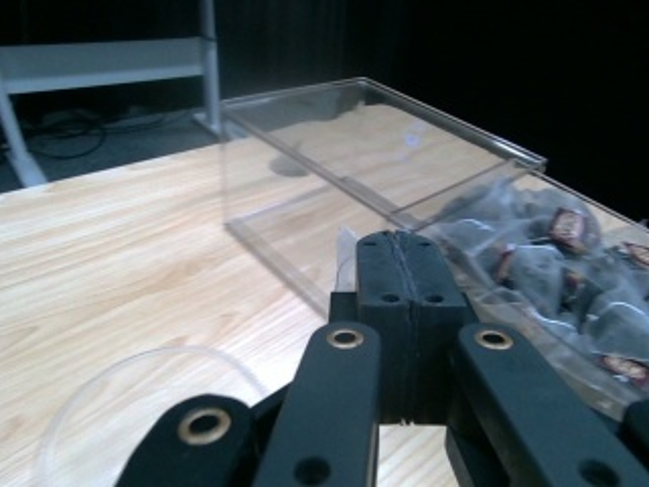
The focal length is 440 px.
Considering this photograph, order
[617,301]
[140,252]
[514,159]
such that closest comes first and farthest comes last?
1. [617,301]
2. [514,159]
3. [140,252]

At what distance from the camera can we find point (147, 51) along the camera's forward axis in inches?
64.43

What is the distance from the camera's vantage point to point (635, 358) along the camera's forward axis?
0.188m

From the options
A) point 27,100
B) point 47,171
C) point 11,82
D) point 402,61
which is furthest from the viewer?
point 27,100

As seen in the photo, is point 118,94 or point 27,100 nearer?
point 27,100

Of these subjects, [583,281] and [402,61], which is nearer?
[583,281]

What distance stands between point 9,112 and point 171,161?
132.2 centimetres

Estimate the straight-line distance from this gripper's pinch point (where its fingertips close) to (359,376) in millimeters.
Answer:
52

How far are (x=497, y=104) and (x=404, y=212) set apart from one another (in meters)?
0.873

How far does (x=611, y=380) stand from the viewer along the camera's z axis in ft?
0.585

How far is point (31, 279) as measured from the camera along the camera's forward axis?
31.9cm

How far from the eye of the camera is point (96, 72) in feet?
5.128

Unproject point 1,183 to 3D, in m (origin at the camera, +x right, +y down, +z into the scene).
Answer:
(-1.031, -0.191, 1.456)

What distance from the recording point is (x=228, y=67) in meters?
2.029

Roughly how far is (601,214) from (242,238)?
39.6 centimetres

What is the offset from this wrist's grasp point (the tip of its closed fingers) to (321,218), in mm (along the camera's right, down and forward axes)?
(-18, -23, 164)

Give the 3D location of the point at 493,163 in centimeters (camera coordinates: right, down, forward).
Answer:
(13.1, -6.2, 33.4)

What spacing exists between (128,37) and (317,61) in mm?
906

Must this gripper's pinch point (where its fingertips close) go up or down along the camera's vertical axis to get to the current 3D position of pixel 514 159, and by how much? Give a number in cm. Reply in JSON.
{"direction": "up", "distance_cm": 7.0}

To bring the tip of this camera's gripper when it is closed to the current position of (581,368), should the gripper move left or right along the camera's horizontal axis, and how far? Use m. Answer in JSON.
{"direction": "right", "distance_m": 0.097}

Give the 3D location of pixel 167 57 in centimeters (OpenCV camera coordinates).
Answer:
(-59.2, -70.2, 169.2)

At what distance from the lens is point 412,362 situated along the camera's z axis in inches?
3.21

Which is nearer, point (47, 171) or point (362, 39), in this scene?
point (362, 39)

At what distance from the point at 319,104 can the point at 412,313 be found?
333mm

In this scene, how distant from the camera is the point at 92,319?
29.6cm

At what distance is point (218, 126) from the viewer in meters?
1.887

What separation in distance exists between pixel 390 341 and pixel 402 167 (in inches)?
13.61
